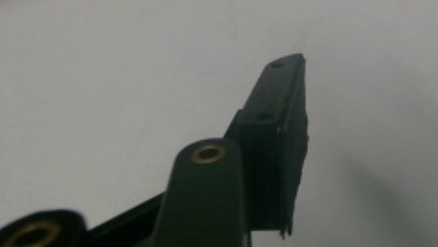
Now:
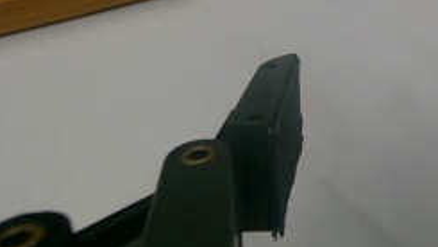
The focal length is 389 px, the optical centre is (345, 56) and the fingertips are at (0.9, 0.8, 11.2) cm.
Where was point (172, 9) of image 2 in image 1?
out of view
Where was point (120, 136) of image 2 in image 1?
[83, 123]
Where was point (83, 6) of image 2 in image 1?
out of view
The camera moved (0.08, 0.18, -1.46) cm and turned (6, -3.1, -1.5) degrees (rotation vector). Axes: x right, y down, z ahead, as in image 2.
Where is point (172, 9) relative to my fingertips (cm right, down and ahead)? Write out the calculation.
Match in image 1: out of view, so can't triangulate
Depth ≈ 20.4 cm
Right of the camera = (x - centre x) * depth / focal length = (172 - 345) * 20.4 / 389 = -9.1 cm
Down from the camera = (y - centre y) * depth / focal length = (9 - 56) * 20.4 / 389 = -2.5 cm
Offset = (right, down, depth) - fingertips = (-9.1, -2.5, 20.4) - (0.9, 0.8, 11.2) = (-10.0, -3.3, 9.2) cm
Between the fingers? no
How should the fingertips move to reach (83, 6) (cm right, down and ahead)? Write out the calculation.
Match in image 1: out of view, so can't triangulate
Depth ≈ 19.4 cm
Right of the camera = (x - centre x) * depth / focal length = (83 - 345) * 19.4 / 389 = -13.1 cm
Down from the camera = (y - centre y) * depth / focal length = (6 - 56) * 19.4 / 389 = -2.5 cm
Offset = (right, down, depth) - fingertips = (-13.1, -2.5, 19.4) - (0.9, 0.8, 11.2) = (-14.0, -3.3, 8.2) cm
Between the fingers? no
